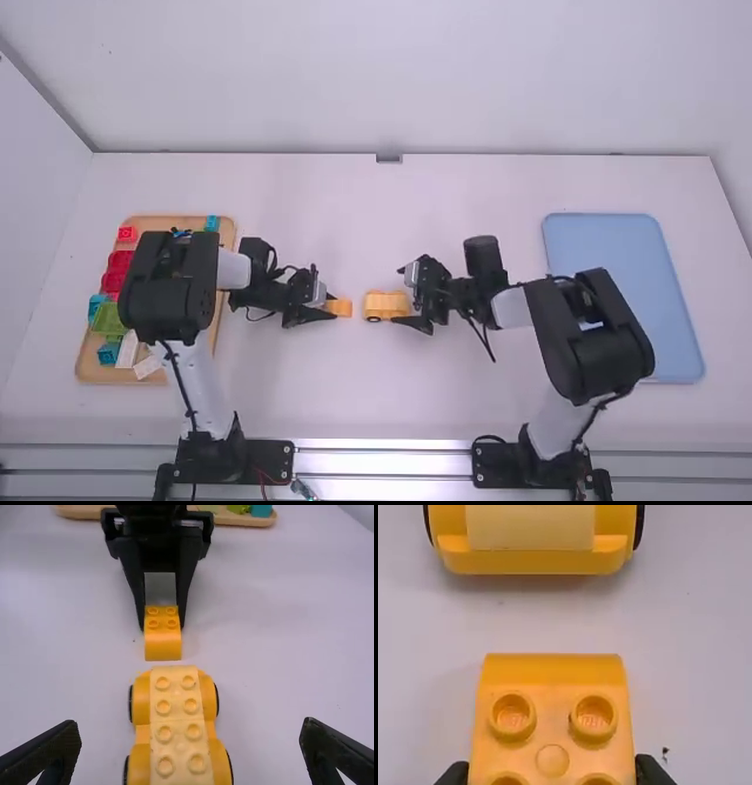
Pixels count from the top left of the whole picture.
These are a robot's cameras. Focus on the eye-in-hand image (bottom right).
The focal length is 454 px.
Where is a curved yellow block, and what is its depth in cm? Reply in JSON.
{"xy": [552, 761], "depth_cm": 8.6}
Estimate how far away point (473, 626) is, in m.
0.13
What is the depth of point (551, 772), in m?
0.08
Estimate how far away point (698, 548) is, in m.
0.14
